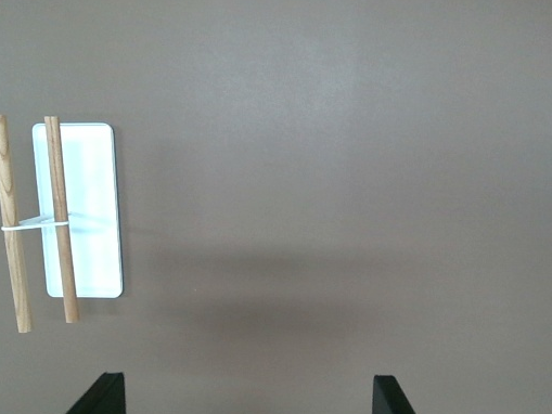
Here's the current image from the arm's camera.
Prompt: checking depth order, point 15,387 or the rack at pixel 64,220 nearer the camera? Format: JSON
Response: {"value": "rack at pixel 64,220"}

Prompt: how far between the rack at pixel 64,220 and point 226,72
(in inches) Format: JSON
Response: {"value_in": 10.6}

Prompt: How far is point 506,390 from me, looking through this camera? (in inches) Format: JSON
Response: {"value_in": 23.5}

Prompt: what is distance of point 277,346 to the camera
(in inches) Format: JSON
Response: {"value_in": 23.5}

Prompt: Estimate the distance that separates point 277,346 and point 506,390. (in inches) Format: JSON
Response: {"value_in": 13.5}

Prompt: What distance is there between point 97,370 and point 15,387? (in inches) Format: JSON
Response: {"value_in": 5.1}

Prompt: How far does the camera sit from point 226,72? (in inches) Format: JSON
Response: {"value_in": 21.7}

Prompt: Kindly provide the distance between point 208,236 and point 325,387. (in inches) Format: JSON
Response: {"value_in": 11.0}

